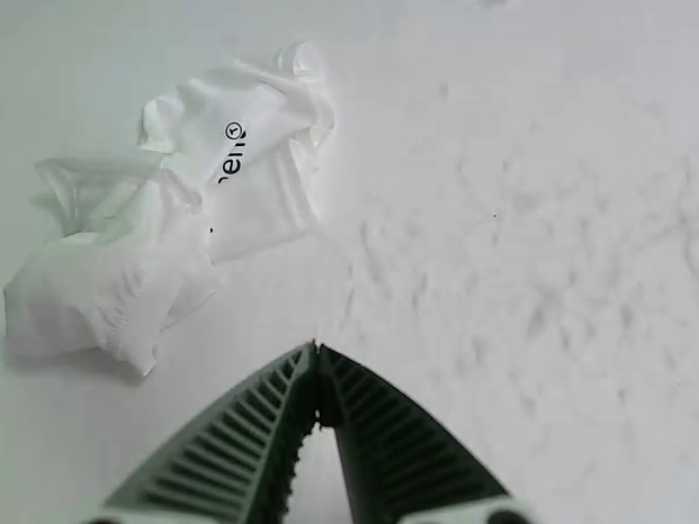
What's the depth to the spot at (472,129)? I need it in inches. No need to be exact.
Roughly 13 inches.
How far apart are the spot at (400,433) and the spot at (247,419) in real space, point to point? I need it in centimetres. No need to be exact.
roughly 3 centimetres
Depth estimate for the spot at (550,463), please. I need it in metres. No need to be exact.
About 0.27 metres from the camera.
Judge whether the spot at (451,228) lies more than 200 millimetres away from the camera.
yep
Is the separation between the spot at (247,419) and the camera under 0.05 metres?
nope
